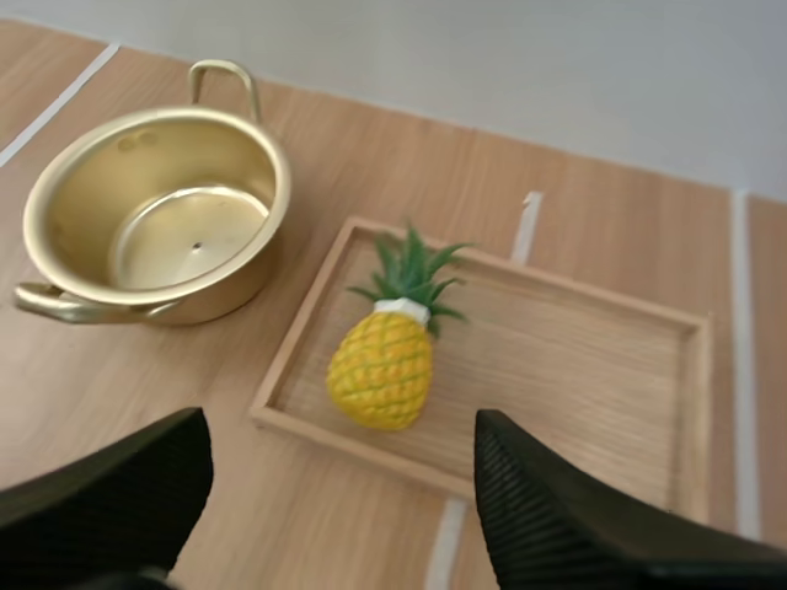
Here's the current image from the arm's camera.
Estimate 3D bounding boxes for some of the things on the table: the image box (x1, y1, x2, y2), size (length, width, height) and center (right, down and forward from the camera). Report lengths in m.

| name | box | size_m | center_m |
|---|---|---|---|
| gold metal pot | [15, 60, 290, 323] | [0.160, 0.156, 0.082] | [-0.149, -0.051, 0.329] |

